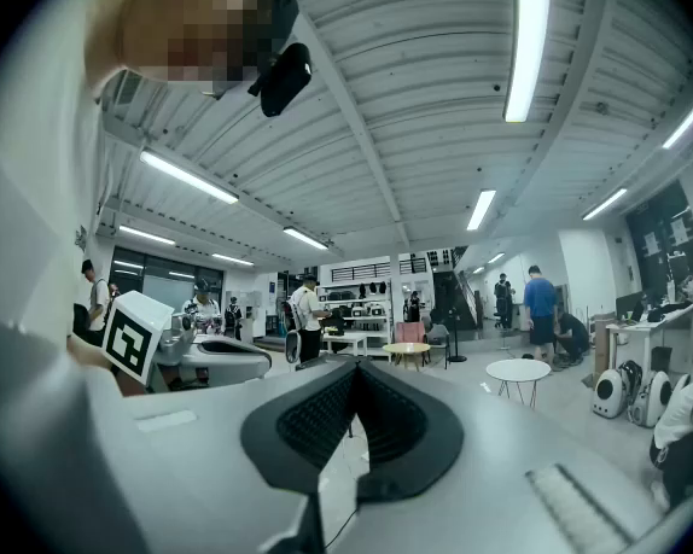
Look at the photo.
Along the camera's viewing axis, the spot at column 337, row 145 is 5.6 ft out.
The depth of the spot at column 376, row 190 exceeds that of the spot at column 219, row 152 by 2.8 ft.
In this image, the depth of the spot at column 281, row 223 is roughly 10.4 ft.
